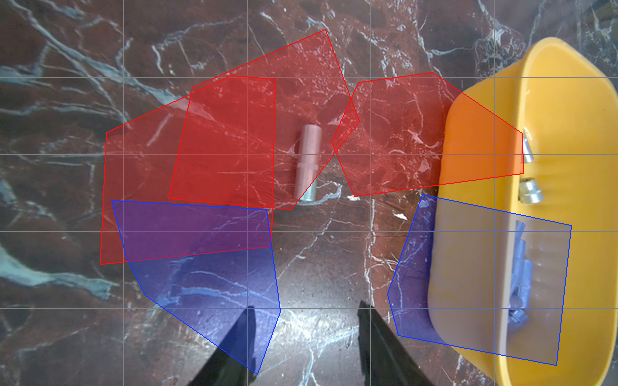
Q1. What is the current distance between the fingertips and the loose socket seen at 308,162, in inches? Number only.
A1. 3.3

